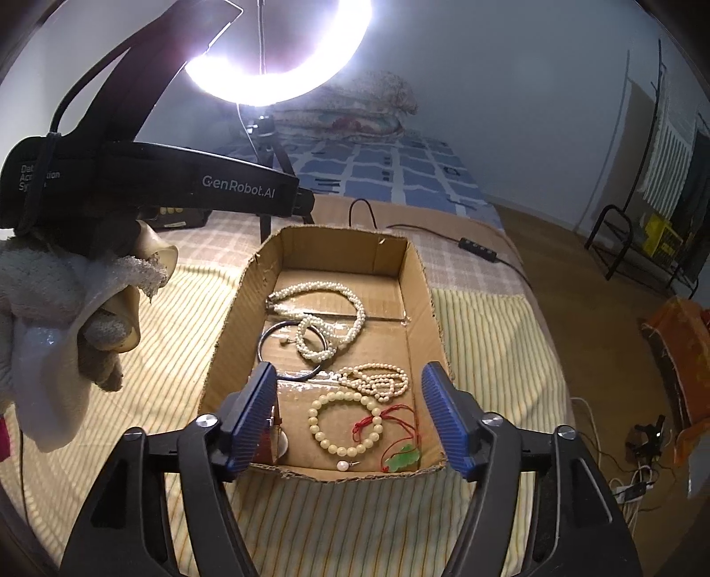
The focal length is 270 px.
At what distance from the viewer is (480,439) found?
0.071 meters

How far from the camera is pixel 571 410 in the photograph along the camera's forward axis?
233 millimetres

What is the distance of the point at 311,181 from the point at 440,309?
0.477 metres

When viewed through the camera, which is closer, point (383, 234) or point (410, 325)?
point (410, 325)

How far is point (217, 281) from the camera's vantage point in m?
0.326

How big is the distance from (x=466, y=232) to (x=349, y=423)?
1.360 ft

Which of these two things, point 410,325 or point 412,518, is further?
point 410,325

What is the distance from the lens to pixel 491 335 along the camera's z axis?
29.3 centimetres

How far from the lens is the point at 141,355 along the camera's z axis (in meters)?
0.236

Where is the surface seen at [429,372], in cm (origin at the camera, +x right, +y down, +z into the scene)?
(3.4, 3.3, 10.9)

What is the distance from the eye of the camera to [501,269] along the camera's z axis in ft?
1.313

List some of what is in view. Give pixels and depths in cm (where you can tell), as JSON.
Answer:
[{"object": "twisted white pearl necklace", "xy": [329, 311]}, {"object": "shallow brown cardboard box", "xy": [422, 284], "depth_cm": 27.0}]

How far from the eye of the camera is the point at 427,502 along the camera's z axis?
16.8 cm

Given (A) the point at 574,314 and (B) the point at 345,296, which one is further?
(A) the point at 574,314

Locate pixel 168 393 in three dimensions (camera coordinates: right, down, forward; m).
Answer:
(-0.178, 0.097, 0.214)

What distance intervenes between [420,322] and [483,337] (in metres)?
0.094

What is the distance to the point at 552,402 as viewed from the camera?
0.746 ft

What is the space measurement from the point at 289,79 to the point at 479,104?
4.650 ft
